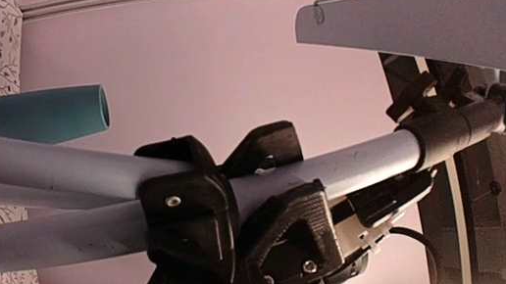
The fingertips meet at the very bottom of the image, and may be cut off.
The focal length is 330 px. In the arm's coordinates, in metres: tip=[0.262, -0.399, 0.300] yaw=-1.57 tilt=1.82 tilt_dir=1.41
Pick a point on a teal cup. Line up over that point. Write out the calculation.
Teal cup: pixel (65, 114)
Going straight down, the gripper lands: left of the image
Offset right in the image ≈ -0.368 m, ignoring height (the point only appears right of the landing spot because of the viewpoint)
Offset up in the image ≈ 0.167 m
Image right, in the arm's axes = (cos(yaw), sin(yaw)) = (cos(-1.57), sin(-1.57)) = (0.001, -1.000)
Image up, in the arm's axes = (-sin(yaw), cos(yaw)) = (1.000, 0.001)
Move = offset right * image right + offset up * image up = -0.368 * (0.001, -1.000) + 0.167 * (1.000, 0.001) = (0.167, 0.368) m
Target = tip + move = (0.262, -0.399) + (0.167, 0.368) = (0.429, -0.031) m
Distance to move = sqrt(0.167^2 + 0.368^2) = 0.404 m
Already lined up (within 0.02 m)? 0.404 >= 0.02, so no
